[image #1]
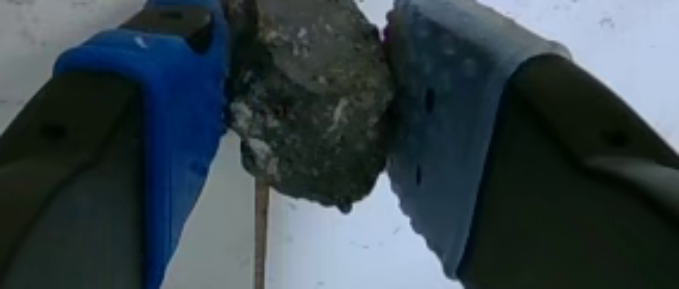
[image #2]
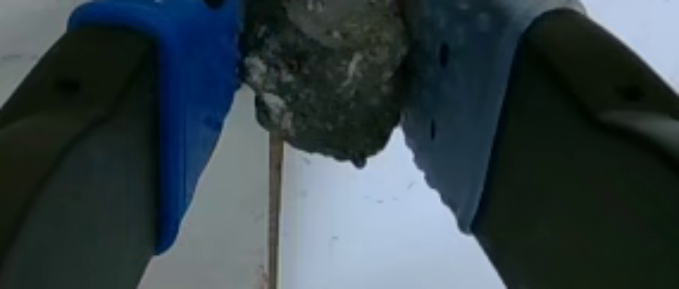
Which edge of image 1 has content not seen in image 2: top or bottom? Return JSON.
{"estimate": "top"}

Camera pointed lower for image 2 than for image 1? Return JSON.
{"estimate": "yes"}

